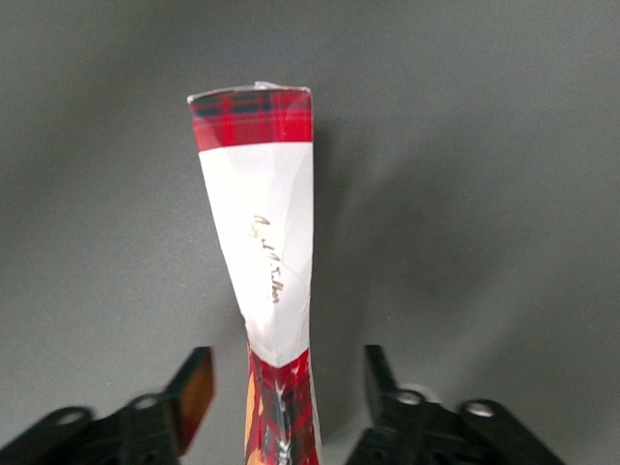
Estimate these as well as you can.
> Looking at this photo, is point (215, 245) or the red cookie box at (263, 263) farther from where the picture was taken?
Point (215, 245)
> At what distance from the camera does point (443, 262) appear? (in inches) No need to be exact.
9in
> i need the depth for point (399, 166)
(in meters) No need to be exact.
0.23m
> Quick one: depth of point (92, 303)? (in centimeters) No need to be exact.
23cm
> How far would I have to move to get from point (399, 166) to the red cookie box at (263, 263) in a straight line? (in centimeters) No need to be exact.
13cm
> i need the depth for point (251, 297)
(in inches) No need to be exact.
5in
